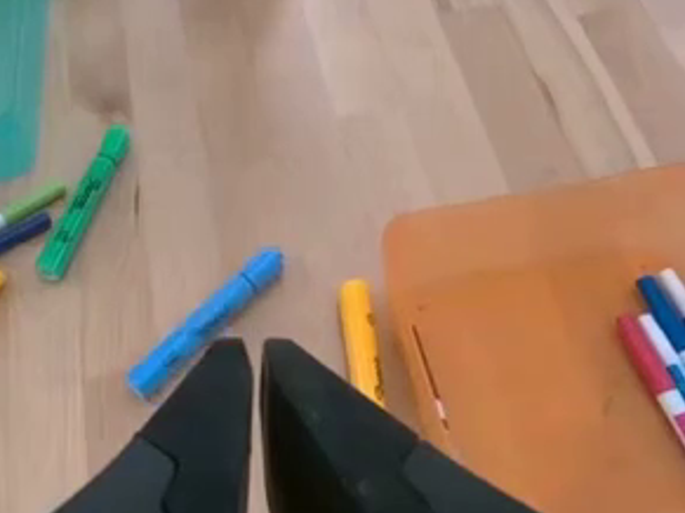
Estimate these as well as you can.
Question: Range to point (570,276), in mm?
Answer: Its depth is about 483 mm.

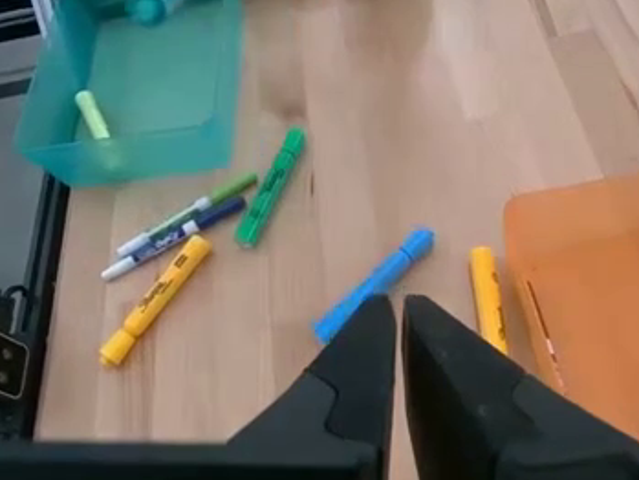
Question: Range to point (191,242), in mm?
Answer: Its depth is about 503 mm.

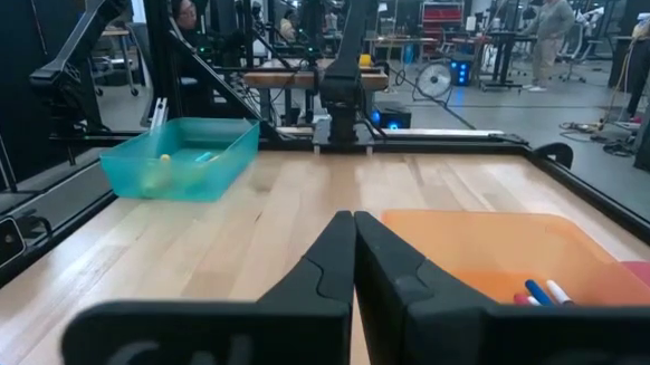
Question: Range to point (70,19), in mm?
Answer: Its depth is about 3212 mm.

